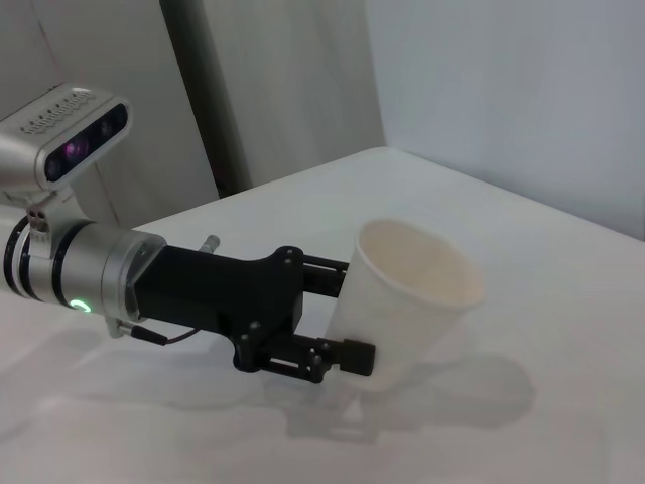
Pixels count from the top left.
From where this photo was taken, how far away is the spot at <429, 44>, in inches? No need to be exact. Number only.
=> 27
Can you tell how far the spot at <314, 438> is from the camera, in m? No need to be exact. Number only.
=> 0.38
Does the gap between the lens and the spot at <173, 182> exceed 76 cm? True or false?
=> true
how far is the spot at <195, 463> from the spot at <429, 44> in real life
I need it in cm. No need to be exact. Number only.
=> 50
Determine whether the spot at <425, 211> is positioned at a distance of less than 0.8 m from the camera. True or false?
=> true
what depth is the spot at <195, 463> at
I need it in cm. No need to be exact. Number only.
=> 38
